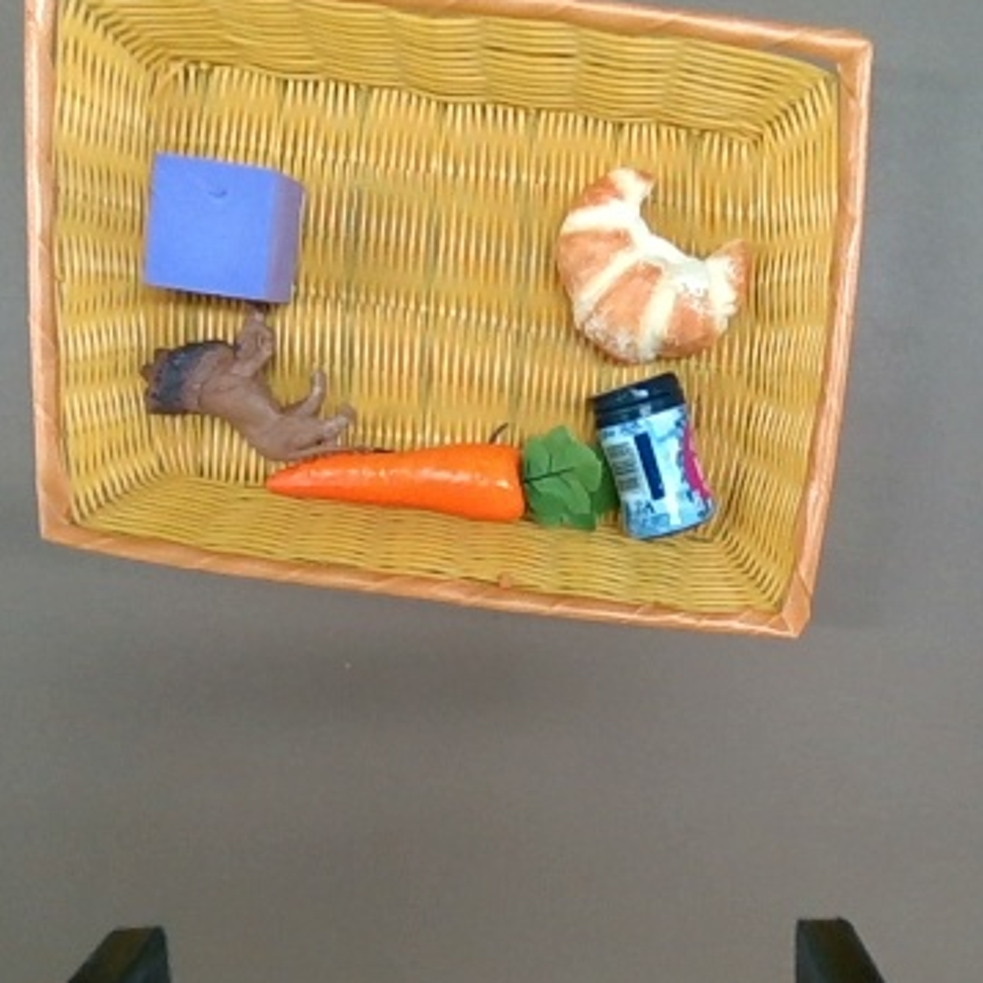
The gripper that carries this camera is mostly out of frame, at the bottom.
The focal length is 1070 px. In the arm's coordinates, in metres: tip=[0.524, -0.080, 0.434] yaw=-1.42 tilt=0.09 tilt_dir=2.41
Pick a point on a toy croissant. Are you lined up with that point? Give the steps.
Toy croissant: at (652, 300)
Going straight down, the gripper lands at: (585, 530)
Offset right in the image: about 0.035 m
Offset up in the image: about 0.116 m
Image right, in the arm's axes = (cos(yaw), sin(yaw)) = (cos(-1.42), sin(-1.42)) = (0.150, -0.989)
Image up, in the arm's axes = (-sin(yaw), cos(yaw)) = (0.989, 0.150)
Move = offset right * image right + offset up * image up = 0.035 * (0.150, -0.989) + 0.116 * (0.989, 0.150) = (0.120, -0.017) m
Goal = tip + move = (0.524, -0.080) + (0.120, -0.017) = (0.644, -0.097) m
Distance to move = sqrt(0.120^2 + (-0.017)^2) = 0.121 m
Lined up (within 0.02 m)? 0.121 >= 0.02, so no
